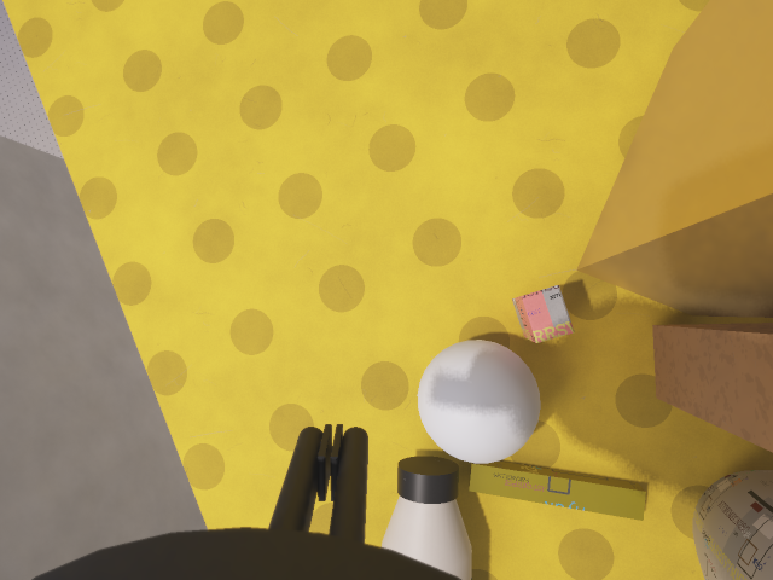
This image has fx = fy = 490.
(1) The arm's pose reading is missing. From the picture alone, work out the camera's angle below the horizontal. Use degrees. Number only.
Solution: 80
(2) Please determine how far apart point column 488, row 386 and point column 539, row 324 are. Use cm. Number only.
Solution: 3
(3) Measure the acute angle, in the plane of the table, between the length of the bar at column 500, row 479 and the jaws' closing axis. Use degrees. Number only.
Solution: 6
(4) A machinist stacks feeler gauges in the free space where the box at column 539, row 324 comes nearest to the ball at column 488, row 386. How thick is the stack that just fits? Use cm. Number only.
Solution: 1
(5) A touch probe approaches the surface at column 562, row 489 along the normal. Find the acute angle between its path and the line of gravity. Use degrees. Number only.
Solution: 0
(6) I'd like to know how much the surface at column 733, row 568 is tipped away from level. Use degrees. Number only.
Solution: 82
